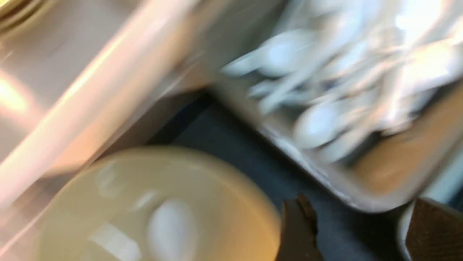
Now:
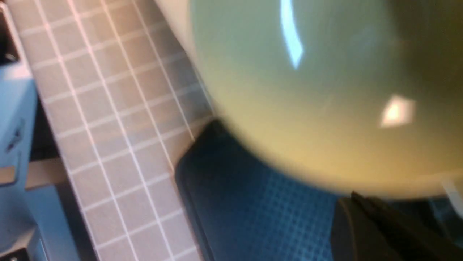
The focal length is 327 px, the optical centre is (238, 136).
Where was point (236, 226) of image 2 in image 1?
out of view
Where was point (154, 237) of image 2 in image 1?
out of view
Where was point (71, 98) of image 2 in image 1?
out of view
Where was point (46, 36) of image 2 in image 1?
out of view
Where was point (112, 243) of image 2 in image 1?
out of view
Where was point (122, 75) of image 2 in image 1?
out of view
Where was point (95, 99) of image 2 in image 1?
out of view
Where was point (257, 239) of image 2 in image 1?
out of view
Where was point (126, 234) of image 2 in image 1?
out of view
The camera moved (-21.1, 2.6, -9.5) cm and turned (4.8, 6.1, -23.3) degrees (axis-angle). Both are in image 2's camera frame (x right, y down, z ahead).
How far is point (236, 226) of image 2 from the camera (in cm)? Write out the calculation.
Match in image 1: out of view, so can't triangulate
Depth by eye: about 42.0 cm
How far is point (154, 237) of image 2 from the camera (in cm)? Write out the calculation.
Match in image 1: out of view, so can't triangulate
Depth by eye: about 41.2 cm
